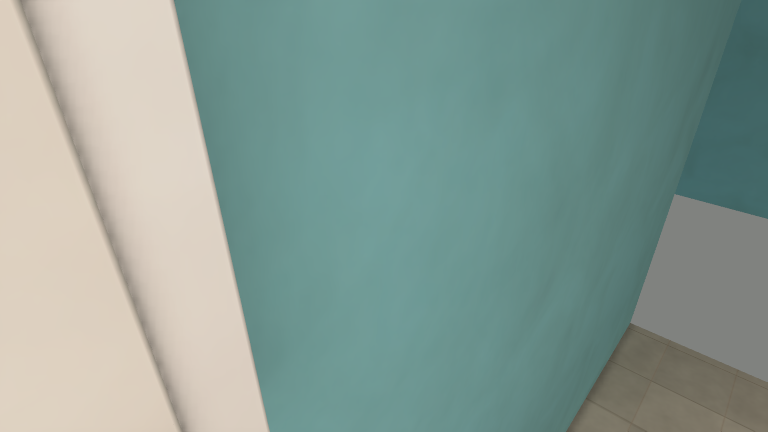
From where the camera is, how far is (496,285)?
2.390ft

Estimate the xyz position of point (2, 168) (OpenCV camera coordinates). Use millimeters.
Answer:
(-71, -9, 85)

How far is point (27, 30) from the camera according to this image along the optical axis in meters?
0.082

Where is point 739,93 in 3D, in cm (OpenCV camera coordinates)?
(254.3, -87.6, 328.9)

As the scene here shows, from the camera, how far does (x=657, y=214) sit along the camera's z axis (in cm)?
191.3

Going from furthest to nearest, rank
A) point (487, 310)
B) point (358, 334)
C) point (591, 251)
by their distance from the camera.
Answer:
point (591, 251) > point (487, 310) > point (358, 334)

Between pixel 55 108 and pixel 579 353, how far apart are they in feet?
5.637

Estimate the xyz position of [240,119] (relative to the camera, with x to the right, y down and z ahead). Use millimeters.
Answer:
(-89, -60, 285)

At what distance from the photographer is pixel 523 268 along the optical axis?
803 millimetres

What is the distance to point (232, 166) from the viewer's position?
0.956 feet

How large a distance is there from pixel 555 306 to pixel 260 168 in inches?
37.05

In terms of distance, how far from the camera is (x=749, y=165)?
3415 millimetres

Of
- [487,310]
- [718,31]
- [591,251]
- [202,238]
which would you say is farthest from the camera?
[718,31]

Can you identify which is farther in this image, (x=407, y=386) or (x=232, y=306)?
(x=407, y=386)

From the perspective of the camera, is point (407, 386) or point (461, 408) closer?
point (407, 386)

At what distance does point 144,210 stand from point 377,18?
0.279 meters

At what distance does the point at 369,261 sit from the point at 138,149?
1.119 feet

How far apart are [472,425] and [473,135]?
0.619 meters

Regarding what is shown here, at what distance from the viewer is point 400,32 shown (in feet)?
1.208

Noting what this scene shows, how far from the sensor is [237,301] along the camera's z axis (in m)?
0.146

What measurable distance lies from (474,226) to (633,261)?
1524 millimetres

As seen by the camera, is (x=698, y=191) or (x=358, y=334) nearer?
(x=358, y=334)

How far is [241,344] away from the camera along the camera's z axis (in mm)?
153
